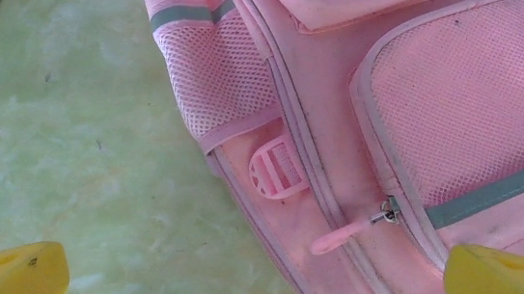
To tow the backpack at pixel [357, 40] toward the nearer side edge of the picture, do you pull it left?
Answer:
no
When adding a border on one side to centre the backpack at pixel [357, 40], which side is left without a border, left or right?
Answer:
left
